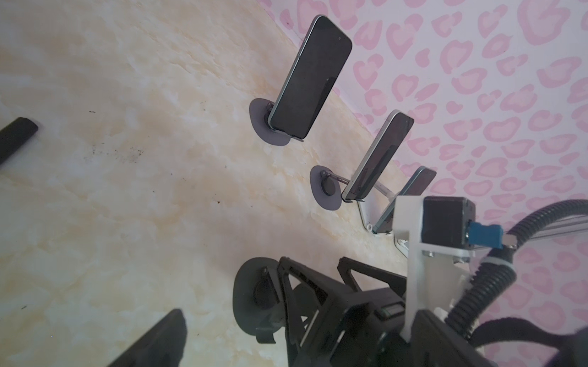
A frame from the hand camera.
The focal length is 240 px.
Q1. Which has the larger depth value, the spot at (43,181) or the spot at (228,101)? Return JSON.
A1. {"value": "spot at (228,101)"}

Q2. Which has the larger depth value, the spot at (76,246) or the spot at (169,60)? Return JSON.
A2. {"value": "spot at (169,60)"}

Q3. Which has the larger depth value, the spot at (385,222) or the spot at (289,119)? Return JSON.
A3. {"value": "spot at (385,222)"}

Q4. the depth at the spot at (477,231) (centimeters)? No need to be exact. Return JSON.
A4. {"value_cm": 14}

